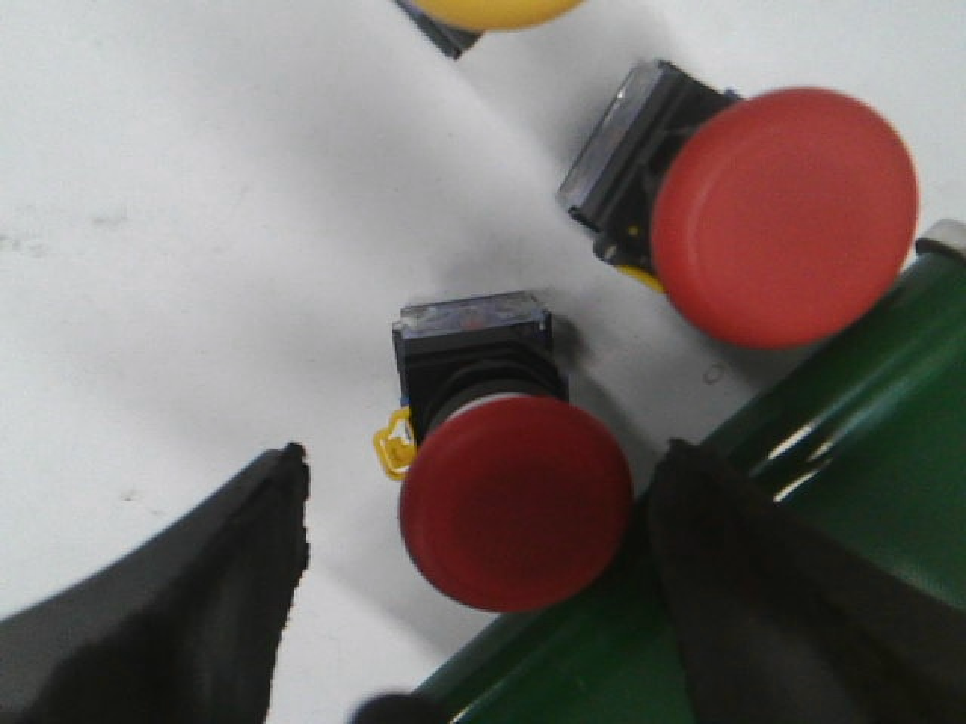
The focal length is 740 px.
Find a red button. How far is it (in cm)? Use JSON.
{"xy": [787, 210], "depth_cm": 10.6}
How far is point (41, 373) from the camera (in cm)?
18.3
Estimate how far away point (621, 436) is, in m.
0.203
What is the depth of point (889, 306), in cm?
13.1
